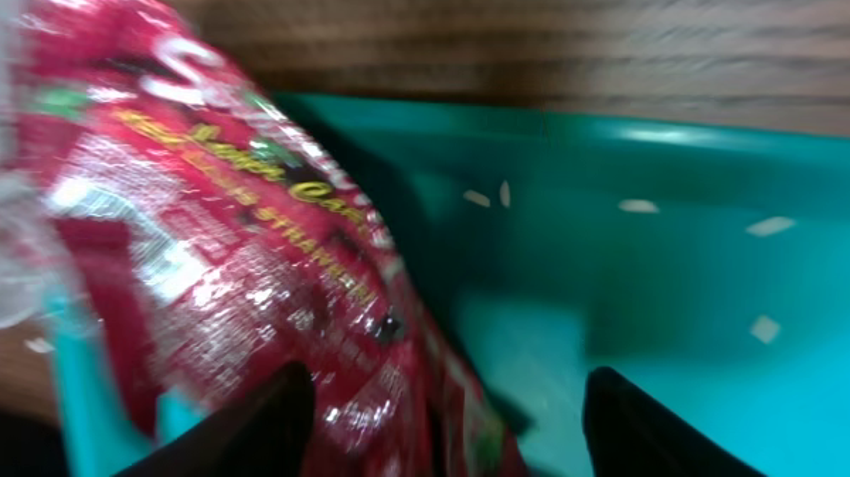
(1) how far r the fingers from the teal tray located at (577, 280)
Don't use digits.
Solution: Four centimetres
